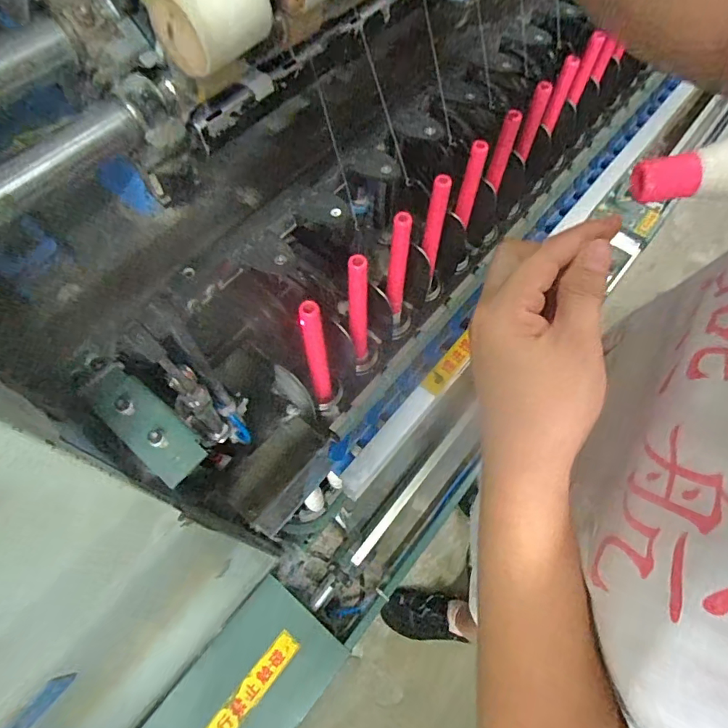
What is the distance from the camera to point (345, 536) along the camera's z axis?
121.3 centimetres

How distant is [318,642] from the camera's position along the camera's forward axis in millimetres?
989

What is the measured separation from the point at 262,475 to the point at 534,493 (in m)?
0.499

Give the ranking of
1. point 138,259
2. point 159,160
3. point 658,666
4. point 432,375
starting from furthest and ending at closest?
point 432,375 → point 138,259 → point 159,160 → point 658,666

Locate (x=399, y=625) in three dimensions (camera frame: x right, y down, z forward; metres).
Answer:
(0.087, 0.637, 1.121)

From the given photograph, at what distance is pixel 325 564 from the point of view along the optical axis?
118.6cm

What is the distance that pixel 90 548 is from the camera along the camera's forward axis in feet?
1.225

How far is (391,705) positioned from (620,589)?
1135 millimetres

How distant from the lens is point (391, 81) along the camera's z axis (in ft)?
1.557

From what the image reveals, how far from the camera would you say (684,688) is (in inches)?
6.28

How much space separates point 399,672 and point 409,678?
26mm

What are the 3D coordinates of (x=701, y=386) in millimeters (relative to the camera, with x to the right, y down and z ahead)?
(146, 10, 199)

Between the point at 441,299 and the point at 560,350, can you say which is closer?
the point at 560,350

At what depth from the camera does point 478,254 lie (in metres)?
0.680

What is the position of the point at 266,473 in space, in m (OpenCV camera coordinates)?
(-0.136, 0.153, 0.642)

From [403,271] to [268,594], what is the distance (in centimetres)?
83.4

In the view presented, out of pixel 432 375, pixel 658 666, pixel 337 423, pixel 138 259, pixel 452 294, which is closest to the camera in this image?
pixel 658 666

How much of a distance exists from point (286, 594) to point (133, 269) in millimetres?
907

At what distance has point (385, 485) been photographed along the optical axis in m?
1.316

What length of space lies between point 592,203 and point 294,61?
1.120 m

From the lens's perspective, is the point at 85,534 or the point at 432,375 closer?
the point at 85,534

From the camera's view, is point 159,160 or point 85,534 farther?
point 85,534

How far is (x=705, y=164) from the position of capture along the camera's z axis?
19.6 centimetres
